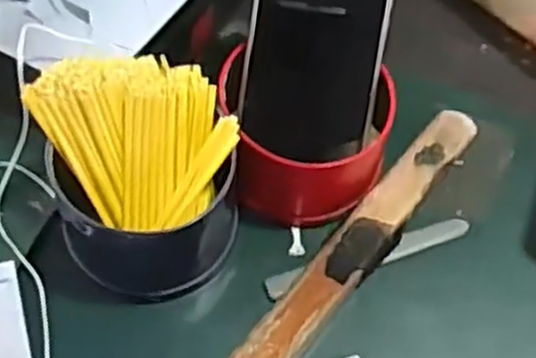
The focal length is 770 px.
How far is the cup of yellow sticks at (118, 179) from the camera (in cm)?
41.6
